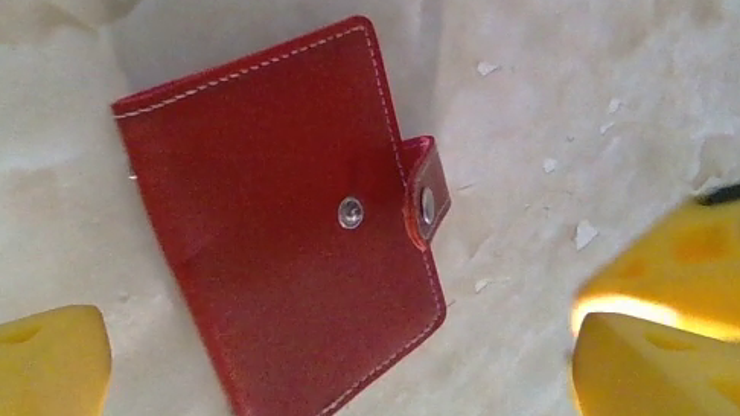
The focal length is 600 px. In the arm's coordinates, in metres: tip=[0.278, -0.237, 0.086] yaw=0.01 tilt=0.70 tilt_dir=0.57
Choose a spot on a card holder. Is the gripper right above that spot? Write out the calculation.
Card holder: pixel (279, 232)
Going straight down, the gripper lands at: (191, 240)
Gap right in the picture: about 0.024 m
Gap up in the picture: about -0.001 m
Picture right, in the arm's axes = (cos(yaw), sin(yaw)) = (cos(0.01), sin(0.01)) = (1.000, 0.010)
Picture up, in the arm's axes = (-sin(yaw), cos(yaw)) = (-0.010, 1.000)
Move = gap right * picture right + gap up * picture up = 0.024 * (1.000, 0.010) + (-0.001) * (-0.010, 1.000) = (0.024, -0.001) m
Goal = tip + move = (0.278, -0.237) + (0.024, -0.001) = (0.302, -0.238) m
Distance to move = sqrt(0.024^2 + (-0.001)^2) = 0.024 m
Lined up (within 0.02 m)? 0.024 >= 0.02, so no
